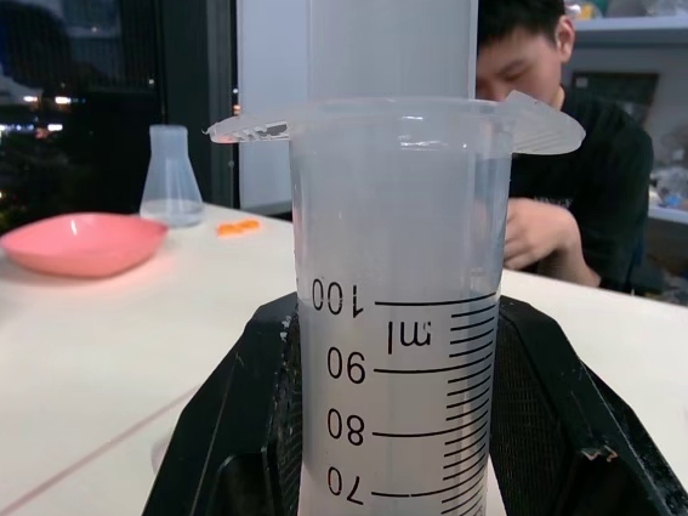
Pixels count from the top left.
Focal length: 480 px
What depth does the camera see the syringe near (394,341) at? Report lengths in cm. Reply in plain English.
The syringe near (394,341) sits about 7.2cm away.
